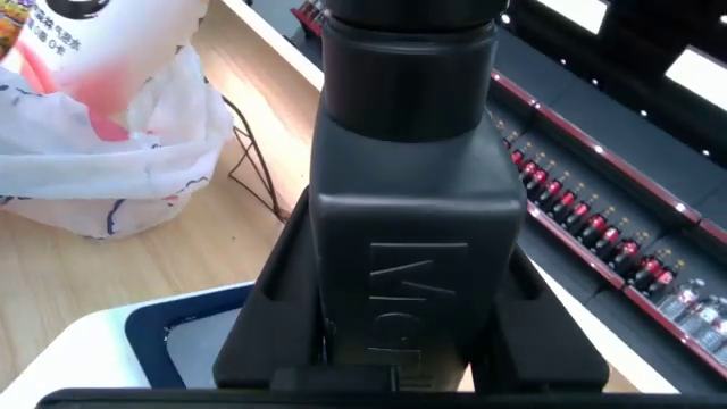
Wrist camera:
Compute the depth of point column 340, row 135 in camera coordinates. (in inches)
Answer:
2.6 inches
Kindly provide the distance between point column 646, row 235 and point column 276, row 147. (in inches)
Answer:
61.3 inches
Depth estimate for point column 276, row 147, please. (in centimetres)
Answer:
54.8 centimetres
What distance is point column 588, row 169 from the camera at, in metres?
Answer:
1.560 metres
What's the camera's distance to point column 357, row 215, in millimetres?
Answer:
56 millimetres
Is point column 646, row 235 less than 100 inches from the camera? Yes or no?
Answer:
yes
